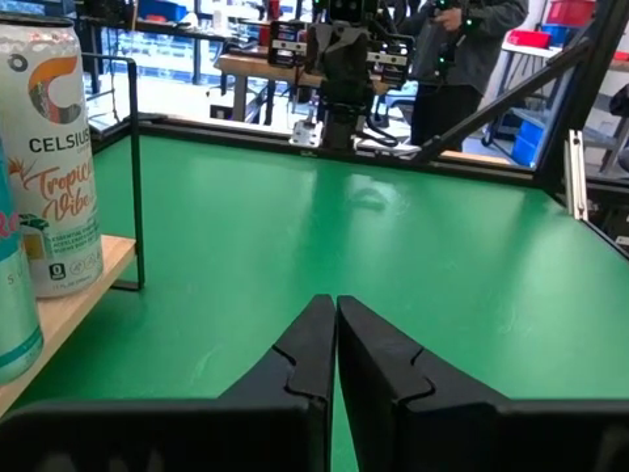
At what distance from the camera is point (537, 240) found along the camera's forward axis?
0.57 meters

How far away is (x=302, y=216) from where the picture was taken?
52.2cm

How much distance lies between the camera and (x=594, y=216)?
0.76 meters

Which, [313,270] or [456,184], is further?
[456,184]

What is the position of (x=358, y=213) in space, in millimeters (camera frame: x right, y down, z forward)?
(56, -30, 560)

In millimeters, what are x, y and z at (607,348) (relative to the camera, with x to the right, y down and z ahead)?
(254, 98, 377)

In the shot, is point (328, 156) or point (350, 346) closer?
point (350, 346)

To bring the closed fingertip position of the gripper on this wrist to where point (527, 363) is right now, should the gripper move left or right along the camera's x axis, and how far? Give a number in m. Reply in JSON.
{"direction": "right", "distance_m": 0.163}

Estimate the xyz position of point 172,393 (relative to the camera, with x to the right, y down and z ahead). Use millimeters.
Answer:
(-88, 98, 256)

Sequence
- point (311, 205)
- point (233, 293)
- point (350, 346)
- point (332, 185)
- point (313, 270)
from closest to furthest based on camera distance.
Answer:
1. point (350, 346)
2. point (233, 293)
3. point (313, 270)
4. point (311, 205)
5. point (332, 185)

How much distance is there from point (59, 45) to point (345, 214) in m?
0.39

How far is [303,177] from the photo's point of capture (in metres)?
0.65

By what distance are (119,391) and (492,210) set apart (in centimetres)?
56.7

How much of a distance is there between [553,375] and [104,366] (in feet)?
1.07

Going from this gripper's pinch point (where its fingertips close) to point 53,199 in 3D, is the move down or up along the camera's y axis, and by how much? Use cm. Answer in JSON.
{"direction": "up", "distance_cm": 4.0}

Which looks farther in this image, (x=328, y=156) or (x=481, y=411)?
(x=328, y=156)

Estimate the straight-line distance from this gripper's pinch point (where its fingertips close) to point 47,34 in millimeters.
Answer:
195

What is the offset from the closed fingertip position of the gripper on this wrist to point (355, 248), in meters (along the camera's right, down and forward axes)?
(0.040, -0.006, 0.362)

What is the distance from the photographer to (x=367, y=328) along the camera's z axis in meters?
0.09

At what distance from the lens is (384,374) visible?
0.07 m

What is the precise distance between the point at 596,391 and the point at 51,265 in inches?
15.34

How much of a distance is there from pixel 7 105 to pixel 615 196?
863mm

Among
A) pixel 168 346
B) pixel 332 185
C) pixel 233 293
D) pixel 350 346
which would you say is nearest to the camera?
pixel 350 346

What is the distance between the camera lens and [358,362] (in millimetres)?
82

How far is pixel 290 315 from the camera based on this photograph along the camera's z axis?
0.35 metres

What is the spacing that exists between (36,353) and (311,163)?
557 millimetres

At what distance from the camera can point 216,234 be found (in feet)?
1.48
